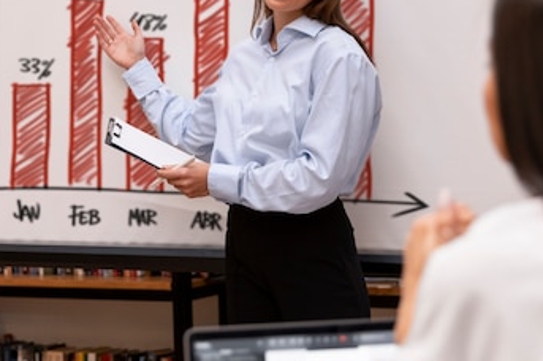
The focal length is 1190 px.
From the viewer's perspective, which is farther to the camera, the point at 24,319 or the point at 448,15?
the point at 24,319

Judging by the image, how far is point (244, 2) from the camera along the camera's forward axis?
99.1 inches

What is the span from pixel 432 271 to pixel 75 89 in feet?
6.65

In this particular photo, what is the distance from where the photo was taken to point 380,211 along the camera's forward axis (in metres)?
2.41

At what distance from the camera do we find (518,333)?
706mm

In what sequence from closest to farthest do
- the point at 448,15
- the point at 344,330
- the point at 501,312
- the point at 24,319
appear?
the point at 501,312
the point at 344,330
the point at 448,15
the point at 24,319

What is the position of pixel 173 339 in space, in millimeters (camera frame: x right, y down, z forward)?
(-379, 614, 4636)

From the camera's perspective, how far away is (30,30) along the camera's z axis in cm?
270

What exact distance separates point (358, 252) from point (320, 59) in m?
0.41

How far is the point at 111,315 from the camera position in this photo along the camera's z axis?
4801mm

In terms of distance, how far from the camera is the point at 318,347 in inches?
43.1

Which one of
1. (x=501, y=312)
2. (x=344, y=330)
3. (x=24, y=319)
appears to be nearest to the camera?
(x=501, y=312)

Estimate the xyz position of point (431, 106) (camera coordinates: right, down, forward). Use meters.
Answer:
(0.32, -0.15, 2.33)

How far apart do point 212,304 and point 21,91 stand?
2.07 metres

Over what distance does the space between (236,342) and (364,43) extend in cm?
140

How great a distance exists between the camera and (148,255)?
2569 millimetres

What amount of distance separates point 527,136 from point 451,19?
1.59 metres

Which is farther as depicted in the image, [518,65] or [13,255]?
[13,255]

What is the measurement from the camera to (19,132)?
8.92ft

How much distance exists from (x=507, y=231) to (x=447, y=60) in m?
1.62

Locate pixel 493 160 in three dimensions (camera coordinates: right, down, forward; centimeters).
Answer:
(43, -4, 229)

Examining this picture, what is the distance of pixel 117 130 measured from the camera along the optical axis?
2.52 m

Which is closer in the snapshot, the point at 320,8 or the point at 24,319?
the point at 320,8
